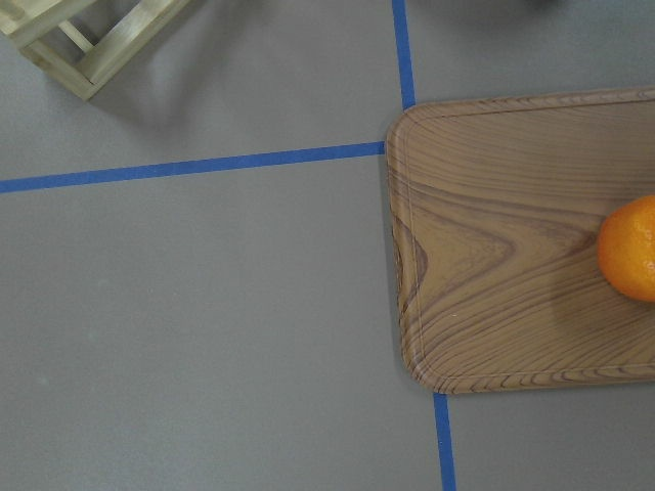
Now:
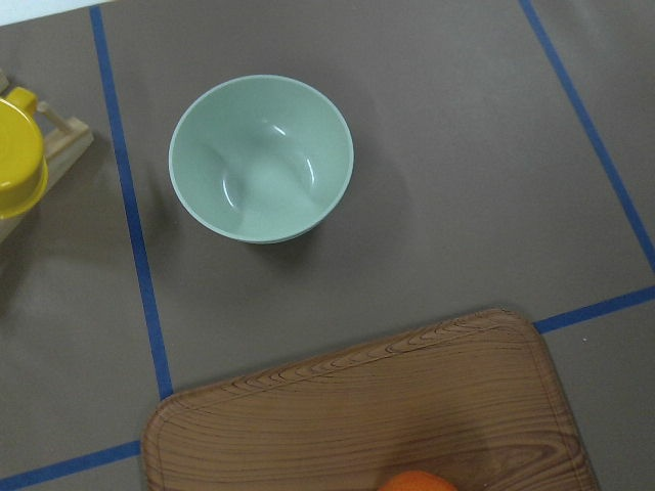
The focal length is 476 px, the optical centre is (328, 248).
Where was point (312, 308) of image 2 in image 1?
[562, 47]
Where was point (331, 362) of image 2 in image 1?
[579, 97]
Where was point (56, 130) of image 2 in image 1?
out of view
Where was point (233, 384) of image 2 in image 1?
[482, 101]
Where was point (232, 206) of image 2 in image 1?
out of view
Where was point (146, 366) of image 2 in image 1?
[393, 77]
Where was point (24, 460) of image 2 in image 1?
[275, 141]
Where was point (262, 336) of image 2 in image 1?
[508, 66]
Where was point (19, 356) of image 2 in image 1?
[273, 48]
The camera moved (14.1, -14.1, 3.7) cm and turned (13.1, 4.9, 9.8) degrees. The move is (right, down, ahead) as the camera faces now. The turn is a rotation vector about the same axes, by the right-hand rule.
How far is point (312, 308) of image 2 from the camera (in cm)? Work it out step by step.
In image 1: (562, 47)
Lens distortion: small
With the camera's turn undone = (562, 47) rotated by (-13.1, -4.9, -9.8) degrees = (474, 141)
Disparity in y = 141 - 308 = -167 px
Pixels from centre = 141 - 248 = -107 px
Depth = (focal length * move down - pixels from centre * move ahead) / disparity = (476 * (-14.1) - (-107) * 3.7) / (-167) = (-6711.6 - (-395.9)) / (-167) = -6315.7 / (-167) = 37.8 cm
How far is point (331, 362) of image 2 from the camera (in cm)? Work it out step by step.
In image 1: (579, 97)
Lens distortion: small
With the camera's turn undone = (579, 97) rotated by (-13.1, -4.9, -9.8) degrees = (500, 180)
Disparity in y = 180 - 362 = -182 px
Pixels from centre = 180 - 248 = -68 px
Depth = (focal length * move down - pixels from centre * move ahead) / disparity = (476 * (-14.1) - (-68) * 3.7) / (-182) = (-6711.6 - (-251.6)) / (-182) = -6460 / (-182) = 35.5 cm
